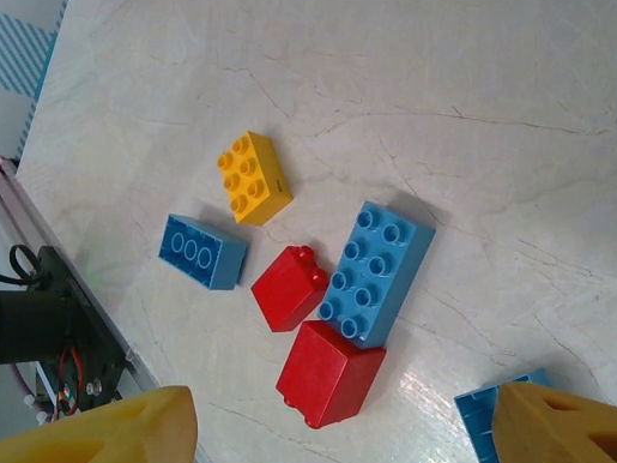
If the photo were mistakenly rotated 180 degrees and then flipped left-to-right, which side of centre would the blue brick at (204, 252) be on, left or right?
left
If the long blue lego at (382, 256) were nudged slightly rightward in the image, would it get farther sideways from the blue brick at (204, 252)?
yes
